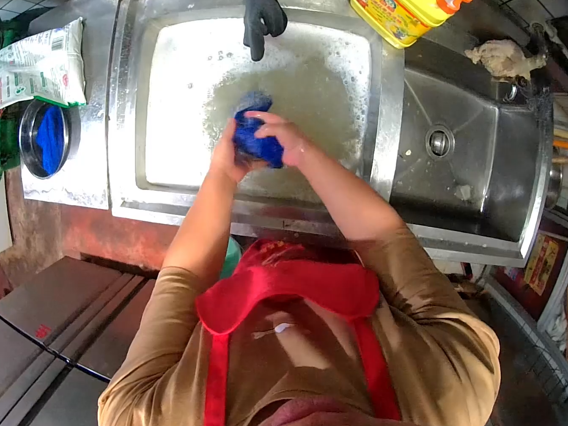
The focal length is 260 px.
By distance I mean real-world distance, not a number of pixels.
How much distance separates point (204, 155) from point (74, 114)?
347mm

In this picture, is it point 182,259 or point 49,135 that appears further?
point 49,135

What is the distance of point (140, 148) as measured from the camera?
0.513 metres

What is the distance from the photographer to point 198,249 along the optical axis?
35.1cm

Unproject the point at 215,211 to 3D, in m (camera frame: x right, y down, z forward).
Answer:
(-0.105, -0.002, 0.392)

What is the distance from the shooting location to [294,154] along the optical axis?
445 mm

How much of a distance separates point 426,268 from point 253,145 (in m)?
0.353

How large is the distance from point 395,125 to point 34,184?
3.110 ft

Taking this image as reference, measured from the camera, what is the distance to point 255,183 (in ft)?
1.913

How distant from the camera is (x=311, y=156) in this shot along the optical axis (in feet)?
1.378

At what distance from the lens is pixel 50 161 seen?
1.341 ft

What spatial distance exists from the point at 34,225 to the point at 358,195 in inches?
83.83

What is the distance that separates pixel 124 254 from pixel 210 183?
4.079ft

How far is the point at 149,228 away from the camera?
126.5cm

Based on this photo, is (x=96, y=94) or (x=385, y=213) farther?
(x=96, y=94)

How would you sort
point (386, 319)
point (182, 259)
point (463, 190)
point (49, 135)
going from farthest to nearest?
point (463, 190) > point (49, 135) > point (182, 259) > point (386, 319)

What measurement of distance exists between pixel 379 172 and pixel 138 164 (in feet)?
1.715

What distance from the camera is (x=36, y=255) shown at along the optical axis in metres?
1.254

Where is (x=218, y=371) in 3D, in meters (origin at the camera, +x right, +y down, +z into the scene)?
(-0.052, 0.138, 0.191)

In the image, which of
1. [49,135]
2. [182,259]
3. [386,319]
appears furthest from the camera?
[49,135]

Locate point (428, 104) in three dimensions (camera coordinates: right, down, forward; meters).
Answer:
(0.439, -0.316, 0.633)

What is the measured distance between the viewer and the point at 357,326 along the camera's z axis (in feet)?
0.714
